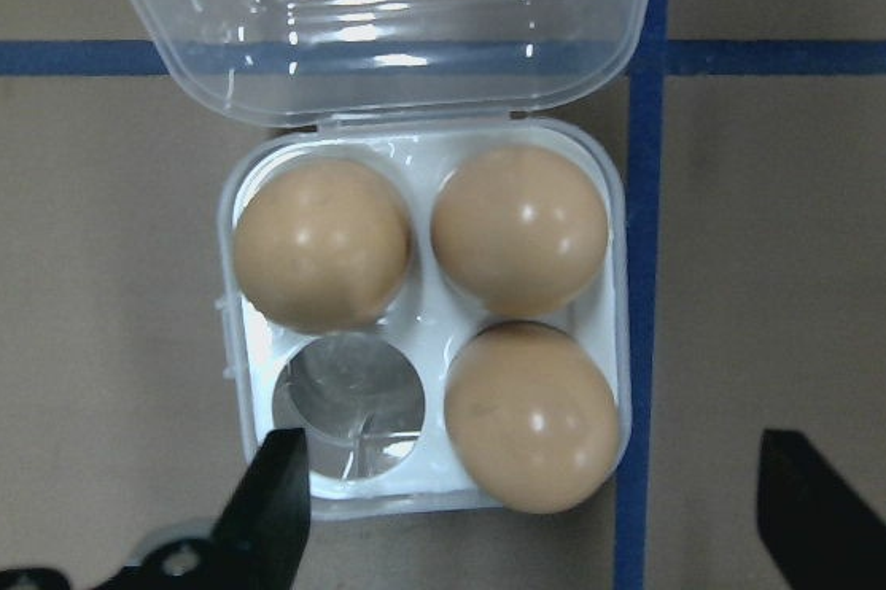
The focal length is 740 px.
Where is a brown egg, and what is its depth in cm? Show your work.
Pixel: (532, 414)
Edges: (488, 330), (575, 503)
Size in the image = sqrt((575 - 488)^2 + (503 - 330)^2) = 194 px
True size ≈ 4.4 cm
Depth = focal length * true size / size in the image = 740 * 4.4 / 194 = 16.8 cm
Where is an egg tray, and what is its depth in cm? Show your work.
Pixel: (431, 318)
Edges: (417, 122), (431, 510)
Size in the image = sqrt((431 - 417)^2 + (510 - 122)^2) = 388 px
True size ≈ 10.2 cm
Depth = focal length * true size / size in the image = 740 * 10.2 / 388 = 19.5 cm
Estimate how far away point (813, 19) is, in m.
0.21
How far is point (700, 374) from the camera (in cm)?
22.4
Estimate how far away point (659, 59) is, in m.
0.21
